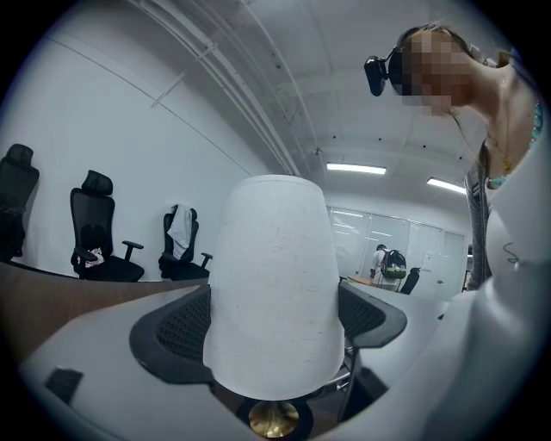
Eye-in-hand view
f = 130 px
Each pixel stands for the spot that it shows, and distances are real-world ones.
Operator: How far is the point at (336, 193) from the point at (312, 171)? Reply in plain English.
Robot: Best guess: 3.6 feet.
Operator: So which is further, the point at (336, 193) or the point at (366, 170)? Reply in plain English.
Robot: The point at (336, 193).
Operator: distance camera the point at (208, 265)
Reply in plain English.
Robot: 6.2 feet, roughly.
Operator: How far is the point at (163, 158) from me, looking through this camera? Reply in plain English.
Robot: About 3.7 feet.
